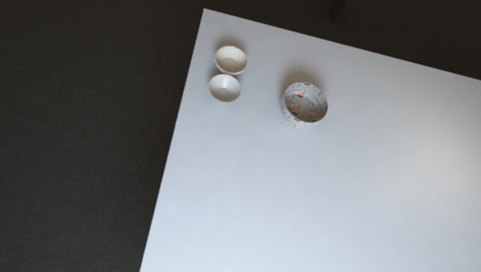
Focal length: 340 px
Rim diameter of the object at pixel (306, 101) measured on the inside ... 153 mm
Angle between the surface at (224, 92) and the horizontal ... 0°
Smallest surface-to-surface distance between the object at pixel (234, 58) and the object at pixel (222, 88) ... 9 mm
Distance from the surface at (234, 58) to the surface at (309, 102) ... 312 mm
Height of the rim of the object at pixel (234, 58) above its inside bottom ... 37 mm
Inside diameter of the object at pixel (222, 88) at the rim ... 107 mm
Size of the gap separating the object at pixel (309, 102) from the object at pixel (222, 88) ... 140 mm
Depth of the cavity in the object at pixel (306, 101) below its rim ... 62 mm
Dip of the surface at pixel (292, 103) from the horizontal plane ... 0°
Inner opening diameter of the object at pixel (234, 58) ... 111 mm
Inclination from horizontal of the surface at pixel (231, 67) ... 0°
